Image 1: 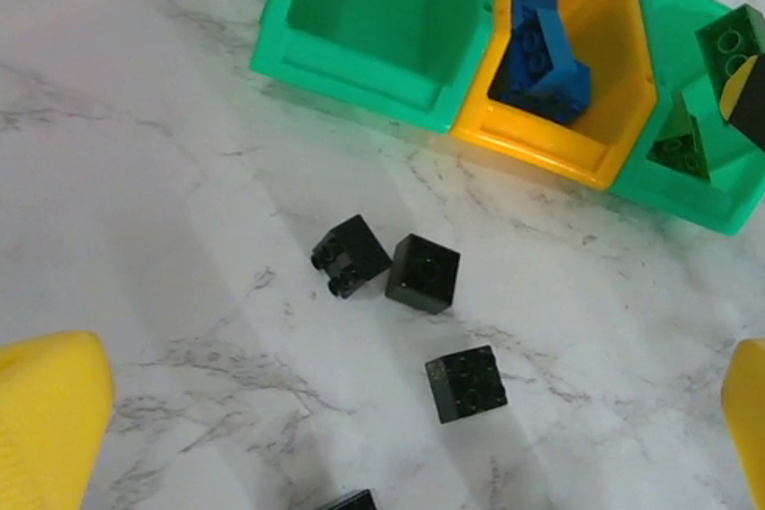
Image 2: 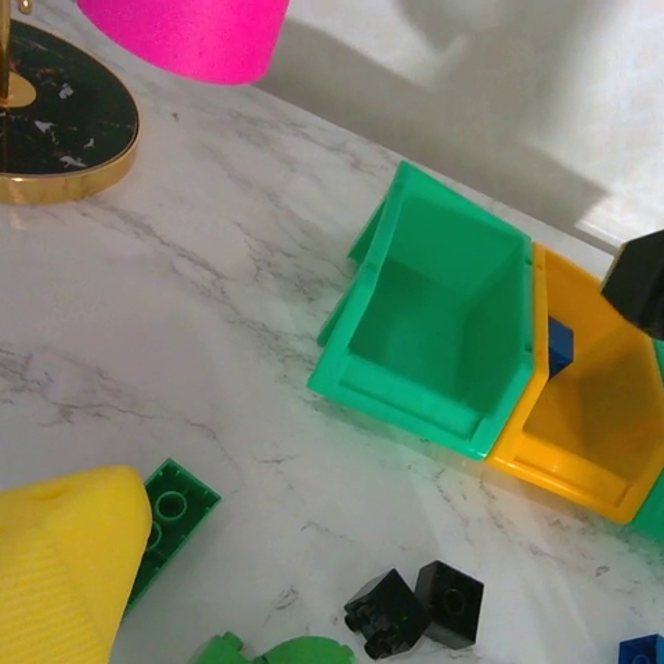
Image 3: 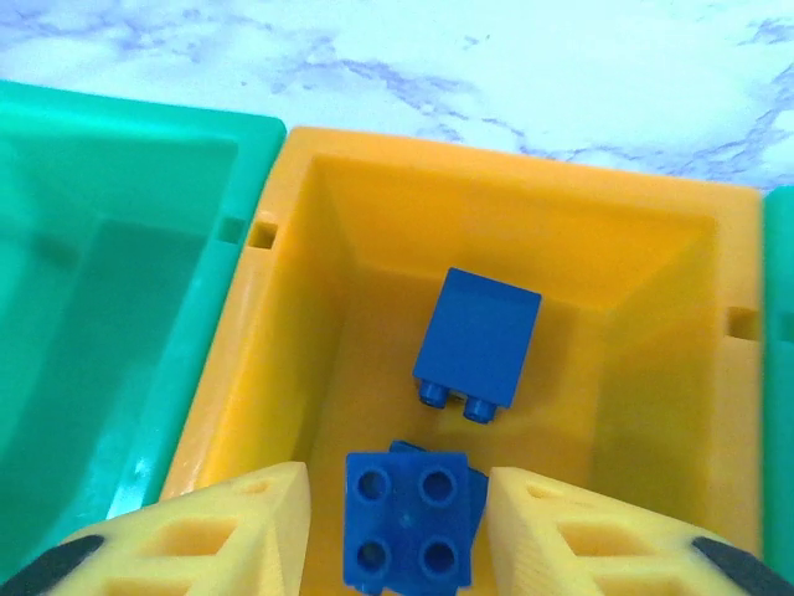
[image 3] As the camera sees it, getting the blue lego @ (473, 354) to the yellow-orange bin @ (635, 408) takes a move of 5 centimeters to the right, 2 centimeters down and 1 centimeter back.
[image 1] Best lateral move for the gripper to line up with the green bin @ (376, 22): left.
